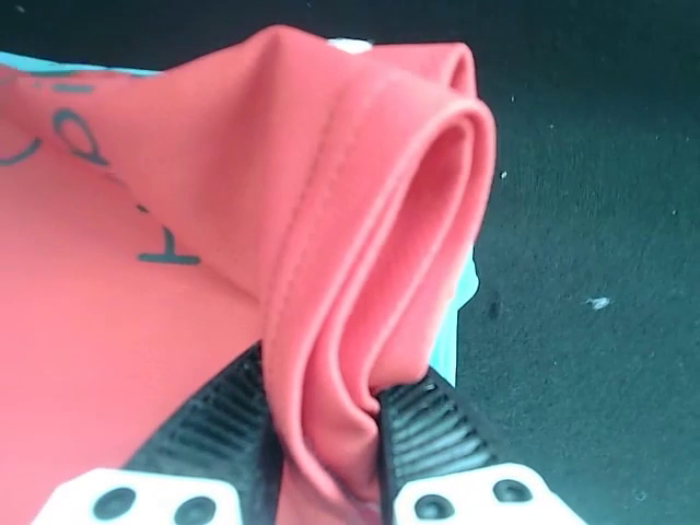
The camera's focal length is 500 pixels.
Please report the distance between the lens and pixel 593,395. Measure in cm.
I'd estimate 21.1 cm.
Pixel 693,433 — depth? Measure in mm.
217 mm from the camera.
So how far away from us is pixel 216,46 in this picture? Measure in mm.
187 mm.
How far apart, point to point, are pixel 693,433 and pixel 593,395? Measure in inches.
roughly 2.0 in
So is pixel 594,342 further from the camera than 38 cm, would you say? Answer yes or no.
no
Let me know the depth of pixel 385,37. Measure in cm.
Somewhere near 20.4 cm.
